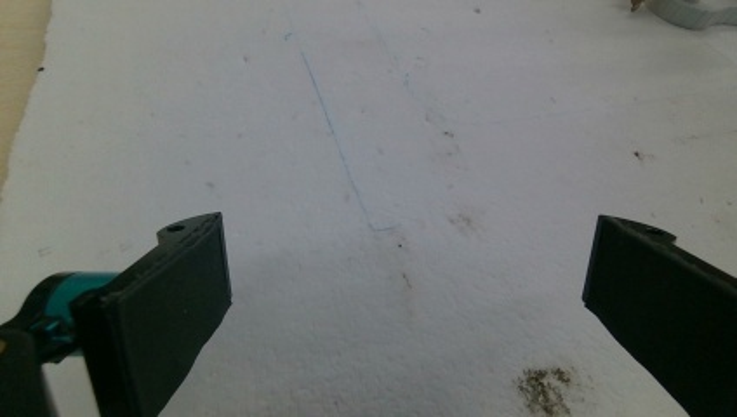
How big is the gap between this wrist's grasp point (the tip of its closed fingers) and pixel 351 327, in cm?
4.7

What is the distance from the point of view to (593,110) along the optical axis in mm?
236

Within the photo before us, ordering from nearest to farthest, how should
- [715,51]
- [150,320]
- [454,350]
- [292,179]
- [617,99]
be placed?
[150,320], [454,350], [292,179], [617,99], [715,51]

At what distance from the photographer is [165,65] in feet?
0.661

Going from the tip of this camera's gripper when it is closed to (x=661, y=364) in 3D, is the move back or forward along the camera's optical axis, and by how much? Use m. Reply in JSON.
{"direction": "back", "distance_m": 0.038}

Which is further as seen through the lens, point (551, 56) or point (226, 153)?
point (551, 56)

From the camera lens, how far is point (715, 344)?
0.214 ft

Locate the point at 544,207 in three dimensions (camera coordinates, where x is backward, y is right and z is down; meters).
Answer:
(-0.185, 0.087, 0.000)

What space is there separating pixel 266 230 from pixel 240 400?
0.063 meters

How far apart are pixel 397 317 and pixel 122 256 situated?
0.106 m

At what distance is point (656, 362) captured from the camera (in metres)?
0.076

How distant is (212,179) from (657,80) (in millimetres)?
305

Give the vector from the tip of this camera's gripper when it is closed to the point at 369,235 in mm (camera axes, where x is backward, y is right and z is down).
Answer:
(-48, -9, 4)

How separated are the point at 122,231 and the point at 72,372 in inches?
2.38

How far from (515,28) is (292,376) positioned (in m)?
0.279

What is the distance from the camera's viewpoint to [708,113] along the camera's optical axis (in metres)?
0.254

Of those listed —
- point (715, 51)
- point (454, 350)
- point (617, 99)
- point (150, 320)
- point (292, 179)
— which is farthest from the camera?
point (715, 51)

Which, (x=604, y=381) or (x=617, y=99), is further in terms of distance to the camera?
(x=617, y=99)

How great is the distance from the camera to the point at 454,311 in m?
0.148

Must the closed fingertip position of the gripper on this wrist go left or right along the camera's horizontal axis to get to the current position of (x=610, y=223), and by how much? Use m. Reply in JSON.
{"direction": "right", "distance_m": 0.047}

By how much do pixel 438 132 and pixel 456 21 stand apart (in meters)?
0.120

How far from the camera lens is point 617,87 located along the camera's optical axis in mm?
256

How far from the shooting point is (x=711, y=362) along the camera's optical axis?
0.066m

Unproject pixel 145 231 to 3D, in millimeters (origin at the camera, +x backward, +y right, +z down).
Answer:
(-147, -88, 9)

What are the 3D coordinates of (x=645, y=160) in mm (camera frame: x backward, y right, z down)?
(-217, 160, -28)

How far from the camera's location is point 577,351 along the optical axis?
0.146 meters

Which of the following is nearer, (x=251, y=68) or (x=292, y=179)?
(x=292, y=179)
